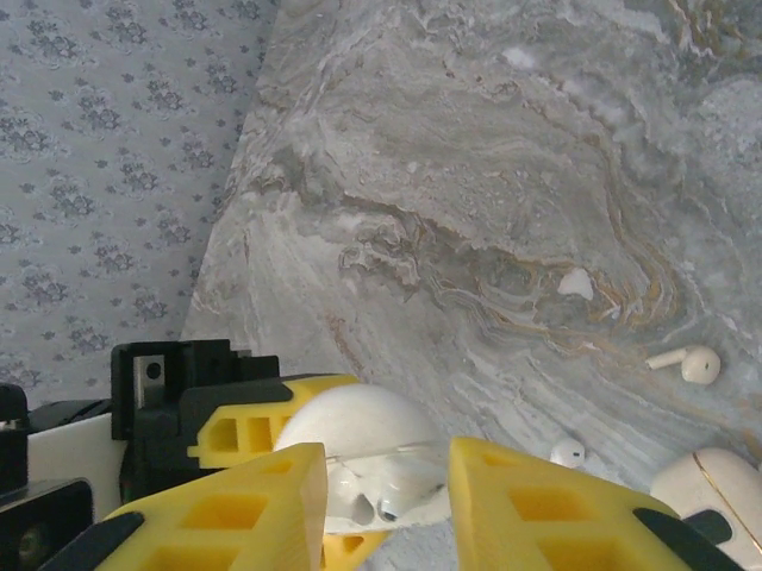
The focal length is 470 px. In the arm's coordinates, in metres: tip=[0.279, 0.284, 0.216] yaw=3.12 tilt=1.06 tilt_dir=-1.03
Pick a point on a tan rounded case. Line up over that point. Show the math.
Tan rounded case: at (716, 488)
Spot straight below the gripper: (666, 463)
Gap right in the image ≈ 0.022 m
Gap up in the image ≈ -0.010 m
Image right, in the arm's axes = (cos(yaw), sin(yaw)) = (cos(3.12), sin(3.12)) = (-1.000, 0.022)
Image up, in the arm's axes = (-sin(yaw), cos(yaw)) = (-0.022, -1.000)
Move = gap right × image right + gap up × image up = 0.022 × (-1.000, 0.022) + (-0.010) × (-0.022, -1.000) = (-0.022, 0.010) m
Target = tip + move = (0.279, 0.284) + (-0.022, 0.010) = (0.257, 0.294) m
Length of the move = √((-0.022)² + 0.010²) = 0.024 m
Lined up before moving (within 0.02 m)? 0.024 ≥ 0.02, so no
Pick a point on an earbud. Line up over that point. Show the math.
Earbud: at (387, 494)
Spot straight below the gripper: (666, 463)
Gap right in the image ≈ -0.020 m
Gap up in the image ≈ -0.006 m
Image right, in the arm's axes = (cos(yaw), sin(yaw)) = (cos(3.12), sin(3.12)) = (-1.000, 0.022)
Image up, in the arm's axes = (-sin(yaw), cos(yaw)) = (-0.022, -1.000)
Move = gap right × image right + gap up × image up = -0.020 × (-1.000, 0.022) + (-0.006) × (-0.022, -1.000) = (0.020, 0.006) m
Target = tip + move = (0.279, 0.284) + (0.020, 0.006) = (0.299, 0.290) m
Length of the move = √(0.020² + 0.006²) = 0.021 m
Lined up before moving (within 0.02 m)? 0.021 ≥ 0.02, so no
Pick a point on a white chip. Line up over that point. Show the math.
White chip: at (576, 282)
Spot straight below the gripper: (666, 463)
Gap right in the image ≈ -0.024 m
Gap up in the image ≈ 0.102 m
Image right, in the arm's axes = (cos(yaw), sin(yaw)) = (cos(3.12), sin(3.12)) = (-1.000, 0.022)
Image up, in the arm's axes = (-sin(yaw), cos(yaw)) = (-0.022, -1.000)
Move = gap right × image right + gap up × image up = -0.024 × (-1.000, 0.022) + 0.102 × (-0.022, -1.000) = (0.022, -0.103) m
Target = tip + move = (0.279, 0.284) + (0.022, -0.103) = (0.301, 0.181) m
Length of the move = √(0.022² + (-0.103)²) = 0.105 m
Lined up before moving (within 0.02 m)? 0.105 ≥ 0.02, so no
